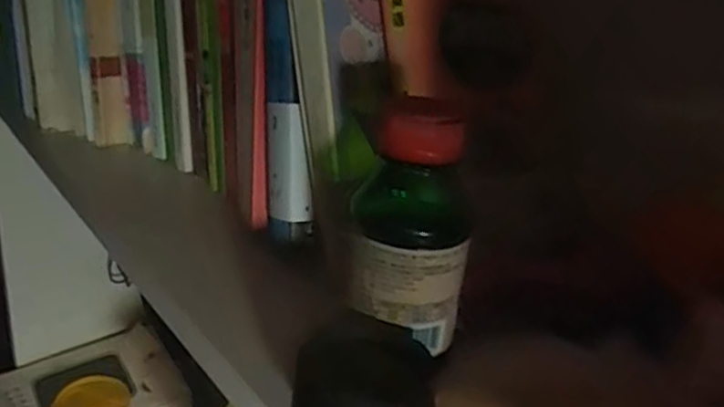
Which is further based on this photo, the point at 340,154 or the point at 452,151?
the point at 340,154

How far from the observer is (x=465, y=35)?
31.3cm

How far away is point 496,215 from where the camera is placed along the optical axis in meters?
0.312

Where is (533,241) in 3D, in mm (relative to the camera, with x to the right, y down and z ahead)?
(83, 18, 316)

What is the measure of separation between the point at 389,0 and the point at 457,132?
97mm

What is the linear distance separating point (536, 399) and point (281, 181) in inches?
5.83

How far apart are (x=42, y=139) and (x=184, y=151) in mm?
119

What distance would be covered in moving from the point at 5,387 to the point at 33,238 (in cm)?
15.5

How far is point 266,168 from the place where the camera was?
316 millimetres

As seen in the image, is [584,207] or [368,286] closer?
[368,286]

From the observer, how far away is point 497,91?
0.324 m

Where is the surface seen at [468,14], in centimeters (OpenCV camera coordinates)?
(5.1, -9.1, 31.7)

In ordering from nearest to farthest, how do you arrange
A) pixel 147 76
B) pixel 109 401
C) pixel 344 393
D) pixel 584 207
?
pixel 344 393, pixel 584 207, pixel 147 76, pixel 109 401

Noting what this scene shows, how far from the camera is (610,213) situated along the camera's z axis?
13.02 inches

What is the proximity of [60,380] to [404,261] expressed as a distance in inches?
20.89

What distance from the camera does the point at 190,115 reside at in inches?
14.90

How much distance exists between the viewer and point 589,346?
28.1 cm

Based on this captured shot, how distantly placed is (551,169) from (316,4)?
14.3 centimetres

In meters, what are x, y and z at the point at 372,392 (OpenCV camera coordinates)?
(0.003, 0.062, 0.216)

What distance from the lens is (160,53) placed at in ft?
1.222

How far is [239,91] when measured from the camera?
33.7 centimetres

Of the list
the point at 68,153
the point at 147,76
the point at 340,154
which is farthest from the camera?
the point at 68,153
